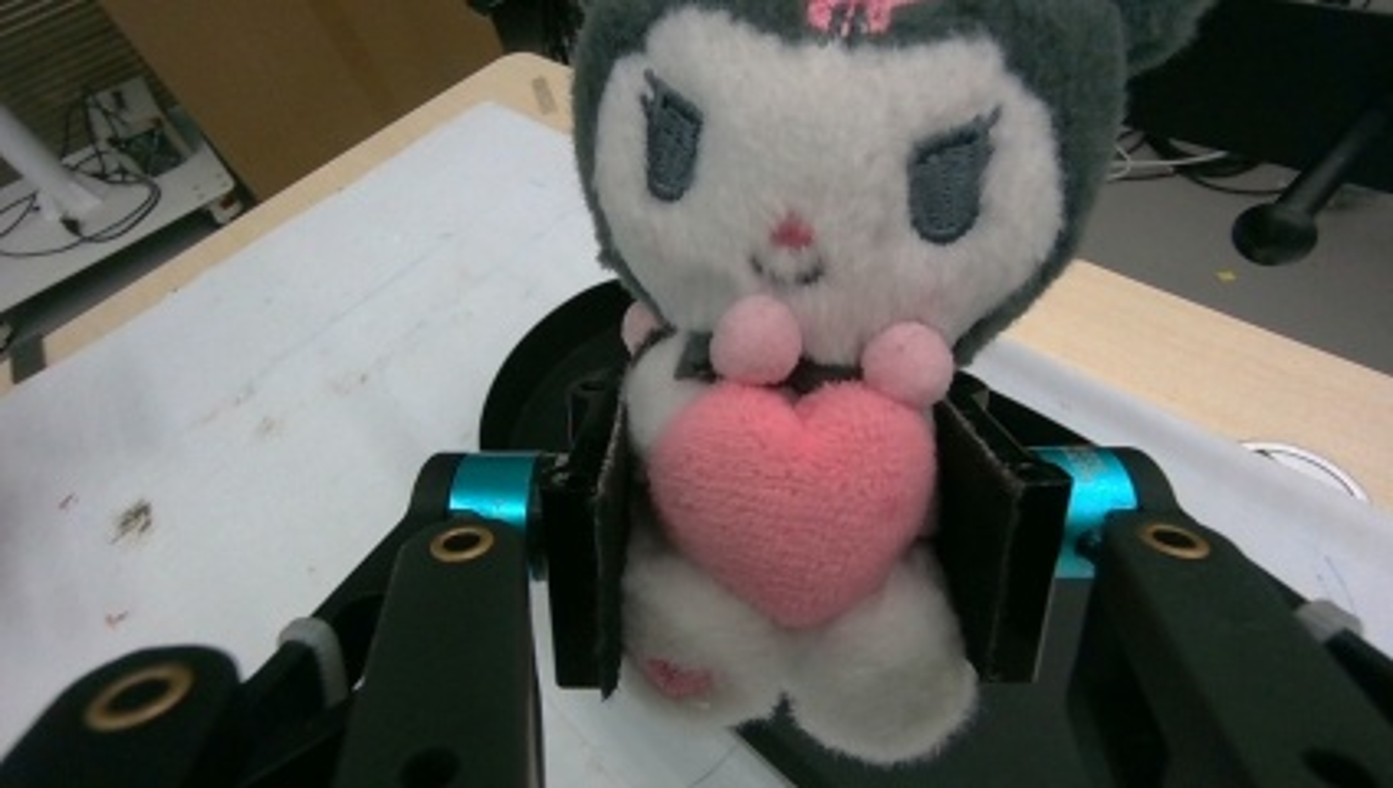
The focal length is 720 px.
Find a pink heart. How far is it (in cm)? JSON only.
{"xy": [793, 500], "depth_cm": 7.4}
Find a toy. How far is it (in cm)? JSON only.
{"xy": [790, 346], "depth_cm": 7.8}
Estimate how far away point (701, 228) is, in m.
0.076
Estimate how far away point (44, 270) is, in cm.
164.0
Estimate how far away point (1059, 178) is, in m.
0.071
